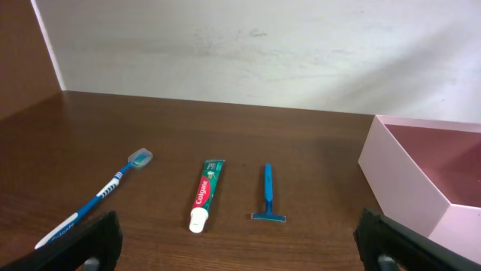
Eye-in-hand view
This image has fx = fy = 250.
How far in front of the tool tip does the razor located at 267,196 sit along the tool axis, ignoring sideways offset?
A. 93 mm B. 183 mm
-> B.
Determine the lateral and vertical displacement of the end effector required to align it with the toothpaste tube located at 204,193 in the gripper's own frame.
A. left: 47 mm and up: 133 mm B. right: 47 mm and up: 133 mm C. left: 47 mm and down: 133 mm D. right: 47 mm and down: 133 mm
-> C.
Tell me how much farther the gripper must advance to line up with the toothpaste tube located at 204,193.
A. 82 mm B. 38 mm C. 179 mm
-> C.
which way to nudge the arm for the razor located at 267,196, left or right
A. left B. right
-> B.
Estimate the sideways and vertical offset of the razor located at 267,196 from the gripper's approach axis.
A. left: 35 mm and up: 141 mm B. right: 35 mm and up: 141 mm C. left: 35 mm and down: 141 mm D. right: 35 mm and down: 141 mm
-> D.
